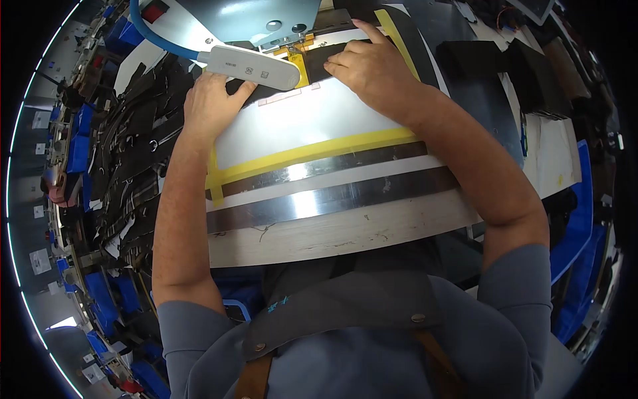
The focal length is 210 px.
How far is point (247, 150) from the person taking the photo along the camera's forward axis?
0.956 feet

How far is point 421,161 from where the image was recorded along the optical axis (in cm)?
25.7

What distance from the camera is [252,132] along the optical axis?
0.941 feet

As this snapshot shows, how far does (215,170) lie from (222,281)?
0.506 metres

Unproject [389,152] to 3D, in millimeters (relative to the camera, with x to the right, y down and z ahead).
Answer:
(97, -70, 265)

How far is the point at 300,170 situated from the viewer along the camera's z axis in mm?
284

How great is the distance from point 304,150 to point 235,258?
0.214 meters

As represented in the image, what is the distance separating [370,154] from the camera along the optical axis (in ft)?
0.885

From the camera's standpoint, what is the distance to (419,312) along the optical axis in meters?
0.164

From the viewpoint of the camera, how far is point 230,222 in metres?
0.358

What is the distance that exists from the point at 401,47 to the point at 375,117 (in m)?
0.143

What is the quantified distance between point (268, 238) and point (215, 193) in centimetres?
11.5

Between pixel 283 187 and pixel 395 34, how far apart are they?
317mm

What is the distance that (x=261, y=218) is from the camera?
1.156ft

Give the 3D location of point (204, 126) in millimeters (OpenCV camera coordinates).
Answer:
(-145, -97, 217)

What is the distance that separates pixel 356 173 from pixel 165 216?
0.261 m

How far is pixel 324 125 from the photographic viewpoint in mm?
273

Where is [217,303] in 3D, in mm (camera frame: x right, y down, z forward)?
(-148, 147, 245)
